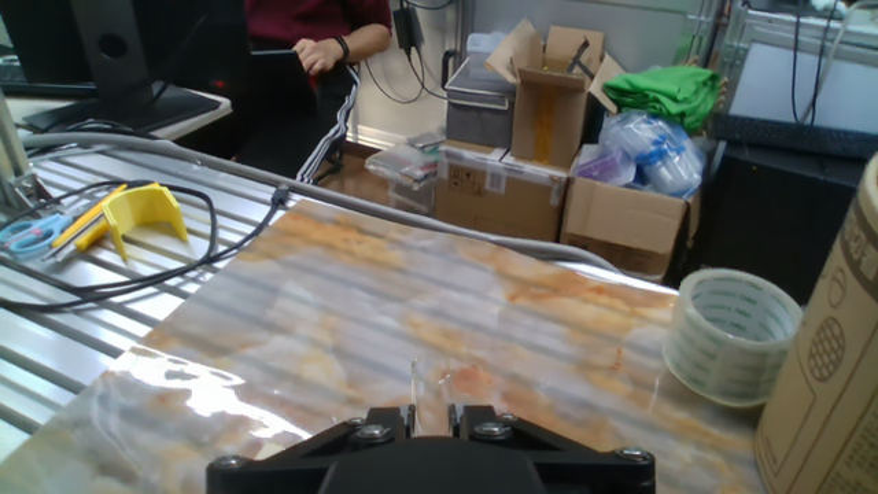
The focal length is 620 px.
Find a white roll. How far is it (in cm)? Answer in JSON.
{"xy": [736, 313], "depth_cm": 52.8}
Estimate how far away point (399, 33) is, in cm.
209.3
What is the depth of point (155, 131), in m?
0.957
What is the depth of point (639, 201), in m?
1.549
